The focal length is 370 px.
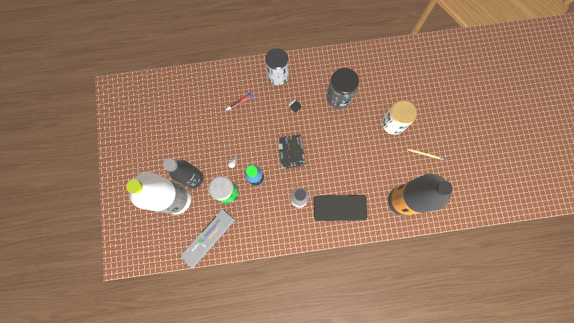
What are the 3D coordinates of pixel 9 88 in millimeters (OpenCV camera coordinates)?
(-1509, -395, 2017)

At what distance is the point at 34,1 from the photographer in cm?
211.8

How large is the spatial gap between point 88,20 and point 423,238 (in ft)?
7.081

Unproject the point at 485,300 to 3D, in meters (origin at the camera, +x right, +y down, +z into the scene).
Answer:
(0.954, 0.667, 1.786)

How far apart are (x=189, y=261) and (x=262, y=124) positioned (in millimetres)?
455

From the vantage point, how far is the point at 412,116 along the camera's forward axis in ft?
3.402

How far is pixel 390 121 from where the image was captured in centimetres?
106.6

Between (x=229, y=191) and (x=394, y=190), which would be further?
(x=394, y=190)

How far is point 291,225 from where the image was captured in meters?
1.090

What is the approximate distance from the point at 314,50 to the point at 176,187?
0.610 meters

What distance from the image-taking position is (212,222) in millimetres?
1060

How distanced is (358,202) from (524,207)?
49.1 centimetres

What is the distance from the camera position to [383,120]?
1129 mm

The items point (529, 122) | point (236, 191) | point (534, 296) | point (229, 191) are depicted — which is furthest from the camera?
point (534, 296)

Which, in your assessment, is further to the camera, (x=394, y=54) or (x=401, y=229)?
(x=394, y=54)

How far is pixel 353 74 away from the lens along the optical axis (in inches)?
41.08

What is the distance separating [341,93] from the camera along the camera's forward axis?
3.410 feet
